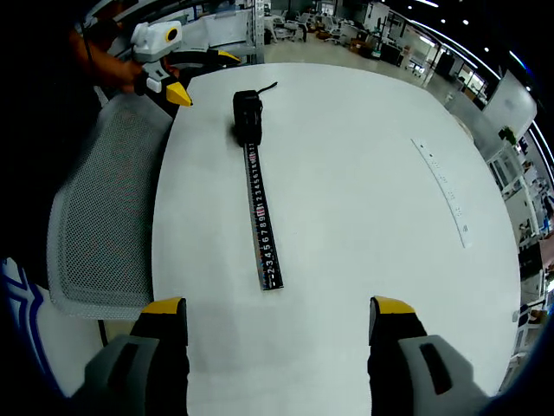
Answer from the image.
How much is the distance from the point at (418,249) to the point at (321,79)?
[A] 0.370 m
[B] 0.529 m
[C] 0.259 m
[B]
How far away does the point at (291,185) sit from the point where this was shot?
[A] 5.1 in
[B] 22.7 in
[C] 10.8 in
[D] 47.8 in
[C]
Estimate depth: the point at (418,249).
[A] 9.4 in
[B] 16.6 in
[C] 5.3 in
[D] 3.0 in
[A]
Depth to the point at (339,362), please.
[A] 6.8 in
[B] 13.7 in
[A]
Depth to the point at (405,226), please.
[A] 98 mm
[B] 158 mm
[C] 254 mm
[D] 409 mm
[C]
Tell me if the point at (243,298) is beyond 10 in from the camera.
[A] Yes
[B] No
[B]
